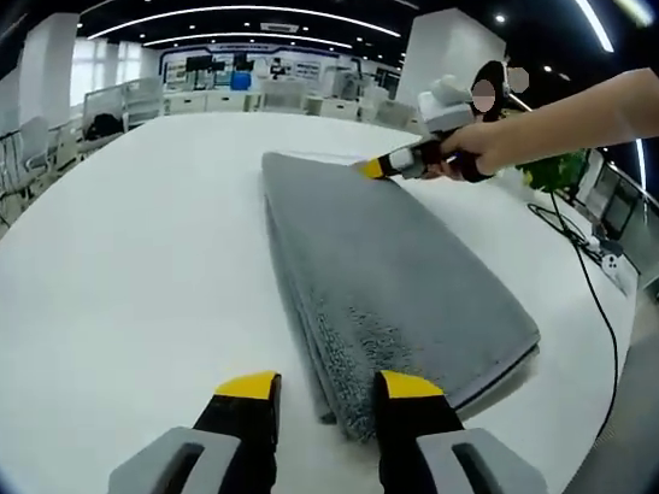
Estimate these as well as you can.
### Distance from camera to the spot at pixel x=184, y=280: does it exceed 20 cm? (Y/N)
N

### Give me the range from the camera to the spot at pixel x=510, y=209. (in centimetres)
48.2

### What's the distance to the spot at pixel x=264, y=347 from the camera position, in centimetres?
13.6

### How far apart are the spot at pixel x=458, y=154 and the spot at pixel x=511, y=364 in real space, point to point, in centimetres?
25.1

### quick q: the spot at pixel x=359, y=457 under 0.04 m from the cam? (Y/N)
N

